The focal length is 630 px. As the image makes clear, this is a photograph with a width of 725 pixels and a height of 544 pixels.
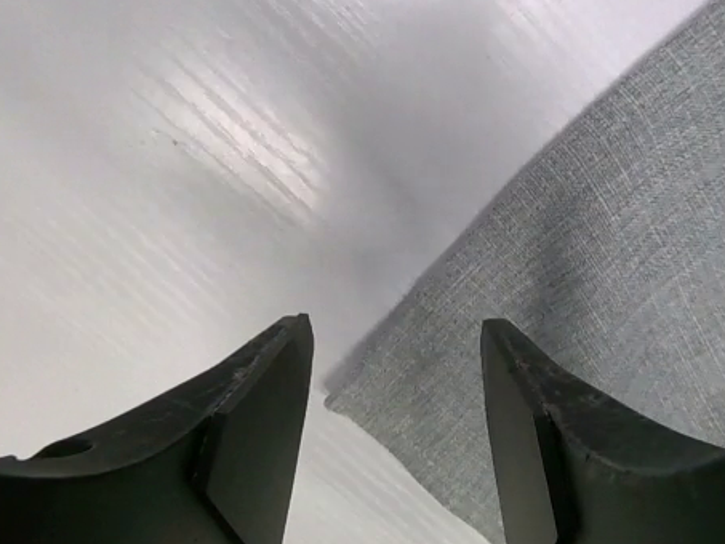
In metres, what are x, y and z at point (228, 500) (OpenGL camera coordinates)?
(-0.018, -0.032, -0.089)

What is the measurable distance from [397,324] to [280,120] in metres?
0.07

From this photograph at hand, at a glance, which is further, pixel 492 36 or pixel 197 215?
pixel 197 215

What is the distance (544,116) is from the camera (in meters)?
0.15

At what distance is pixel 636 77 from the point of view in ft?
0.49

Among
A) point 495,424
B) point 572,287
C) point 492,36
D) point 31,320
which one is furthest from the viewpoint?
point 31,320

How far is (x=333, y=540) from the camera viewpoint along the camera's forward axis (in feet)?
0.69

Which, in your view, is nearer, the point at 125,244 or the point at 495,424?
the point at 495,424

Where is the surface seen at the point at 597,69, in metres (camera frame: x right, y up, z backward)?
(0.058, 0.050, -0.149)

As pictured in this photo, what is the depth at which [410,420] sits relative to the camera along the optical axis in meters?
0.19

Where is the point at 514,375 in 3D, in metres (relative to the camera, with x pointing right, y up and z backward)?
(0.026, -0.017, -0.104)

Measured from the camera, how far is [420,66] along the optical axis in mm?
154

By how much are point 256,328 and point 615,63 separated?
121mm

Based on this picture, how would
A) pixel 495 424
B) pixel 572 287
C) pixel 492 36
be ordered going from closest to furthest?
1. pixel 495 424
2. pixel 492 36
3. pixel 572 287

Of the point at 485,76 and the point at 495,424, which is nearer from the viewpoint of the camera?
the point at 495,424

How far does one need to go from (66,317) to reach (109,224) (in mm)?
34

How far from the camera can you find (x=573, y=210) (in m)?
0.16

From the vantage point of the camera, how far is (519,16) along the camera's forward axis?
14.7cm

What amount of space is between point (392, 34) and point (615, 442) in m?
0.11

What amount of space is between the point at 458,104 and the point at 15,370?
0.510 feet

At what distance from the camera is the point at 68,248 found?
184 millimetres

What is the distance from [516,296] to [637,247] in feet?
0.12

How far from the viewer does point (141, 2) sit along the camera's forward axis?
6.19 inches
